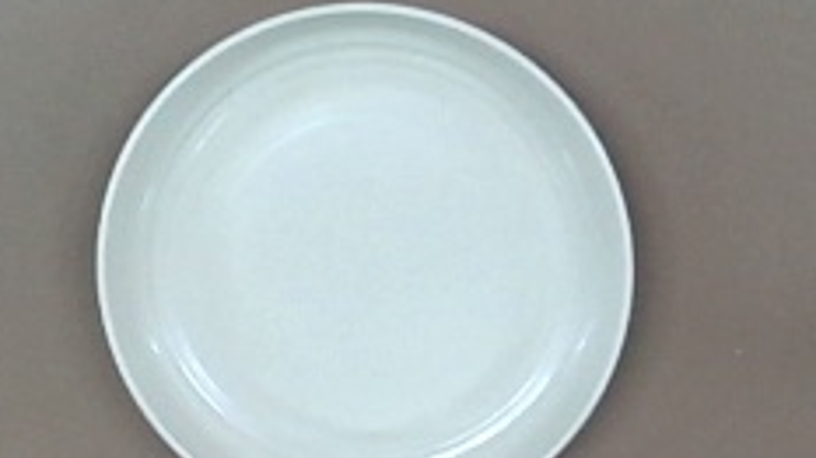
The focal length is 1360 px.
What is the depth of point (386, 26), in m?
0.485
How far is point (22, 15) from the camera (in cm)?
50.4
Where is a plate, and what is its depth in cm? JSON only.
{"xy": [365, 239], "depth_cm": 51.7}
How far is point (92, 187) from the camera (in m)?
0.520
